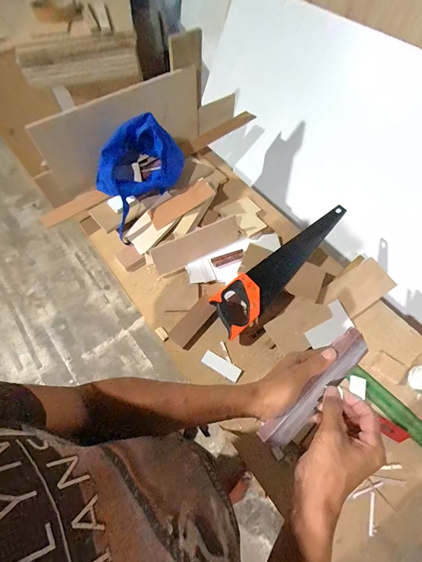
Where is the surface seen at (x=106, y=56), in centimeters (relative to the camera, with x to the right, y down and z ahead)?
(-34.4, -73.9, 89.9)

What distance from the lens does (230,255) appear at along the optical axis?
0.75 metres

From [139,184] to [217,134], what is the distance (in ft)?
1.25

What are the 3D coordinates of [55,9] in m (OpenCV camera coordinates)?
(-0.401, -0.701, 0.705)

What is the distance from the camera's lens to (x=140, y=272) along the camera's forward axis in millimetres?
746

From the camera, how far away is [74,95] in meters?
1.00

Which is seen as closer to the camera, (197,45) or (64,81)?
(197,45)

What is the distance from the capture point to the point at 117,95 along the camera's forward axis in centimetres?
65.2

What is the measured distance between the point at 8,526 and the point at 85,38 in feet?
3.55

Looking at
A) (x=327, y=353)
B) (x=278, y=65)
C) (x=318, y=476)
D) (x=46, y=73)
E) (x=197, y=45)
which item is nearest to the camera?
(x=318, y=476)

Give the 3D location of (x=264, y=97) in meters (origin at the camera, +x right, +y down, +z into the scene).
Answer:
(0.217, -0.742, 1.102)

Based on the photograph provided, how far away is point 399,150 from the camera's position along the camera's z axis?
93.2 cm

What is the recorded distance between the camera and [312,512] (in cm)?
28.2

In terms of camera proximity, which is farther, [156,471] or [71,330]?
[71,330]

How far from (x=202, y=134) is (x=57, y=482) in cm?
96.0

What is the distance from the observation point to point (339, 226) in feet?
3.53

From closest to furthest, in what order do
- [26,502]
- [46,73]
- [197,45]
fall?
[26,502], [197,45], [46,73]

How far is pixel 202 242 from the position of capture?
737mm

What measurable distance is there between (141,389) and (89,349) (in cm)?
123.2

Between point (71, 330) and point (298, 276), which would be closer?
point (298, 276)

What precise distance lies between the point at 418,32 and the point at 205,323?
993 mm

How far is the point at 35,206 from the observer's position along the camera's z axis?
1658 millimetres

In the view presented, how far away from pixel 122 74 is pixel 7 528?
4.095ft
